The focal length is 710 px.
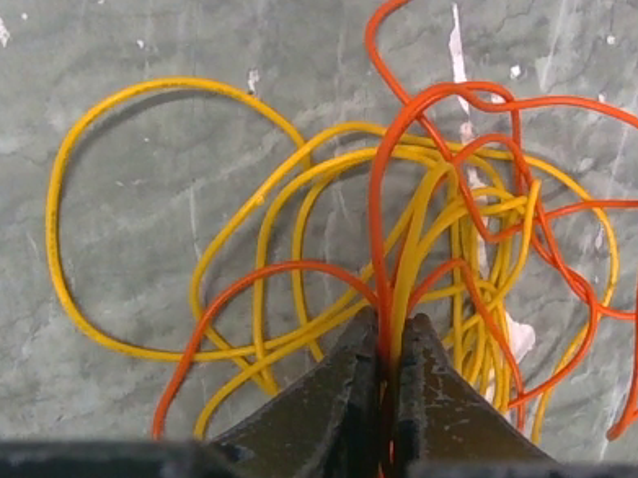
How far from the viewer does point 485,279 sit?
0.176 meters

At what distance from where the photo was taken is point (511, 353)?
18.3 cm

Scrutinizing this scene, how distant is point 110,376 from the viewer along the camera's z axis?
0.162m

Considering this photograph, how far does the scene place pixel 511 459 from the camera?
73mm

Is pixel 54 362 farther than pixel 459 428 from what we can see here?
Yes

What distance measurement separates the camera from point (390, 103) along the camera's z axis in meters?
0.162

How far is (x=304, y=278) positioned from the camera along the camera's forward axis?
16.7cm

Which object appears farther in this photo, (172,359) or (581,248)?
(581,248)

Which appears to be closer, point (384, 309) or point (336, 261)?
point (384, 309)

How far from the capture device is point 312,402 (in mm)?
96

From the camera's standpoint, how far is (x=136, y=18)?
0.477 feet

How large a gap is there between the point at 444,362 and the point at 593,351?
0.336 ft

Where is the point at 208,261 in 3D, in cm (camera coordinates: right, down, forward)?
(-2.4, 0.5, 16.0)

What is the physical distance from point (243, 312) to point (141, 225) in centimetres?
3.0

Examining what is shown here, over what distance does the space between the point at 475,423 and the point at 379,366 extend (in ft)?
0.093

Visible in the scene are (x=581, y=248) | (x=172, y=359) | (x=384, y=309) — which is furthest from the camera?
(x=581, y=248)

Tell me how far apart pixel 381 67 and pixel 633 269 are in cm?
9.5

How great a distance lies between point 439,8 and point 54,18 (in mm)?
80

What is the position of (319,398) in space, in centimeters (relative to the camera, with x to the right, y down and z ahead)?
(0.0, 2.2, 9.6)

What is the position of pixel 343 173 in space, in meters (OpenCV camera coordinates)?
(0.006, -0.015, 0.163)

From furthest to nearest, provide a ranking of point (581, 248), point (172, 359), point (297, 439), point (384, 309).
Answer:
point (581, 248) → point (172, 359) → point (384, 309) → point (297, 439)

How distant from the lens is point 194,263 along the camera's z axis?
0.524 ft

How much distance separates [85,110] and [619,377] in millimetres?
158
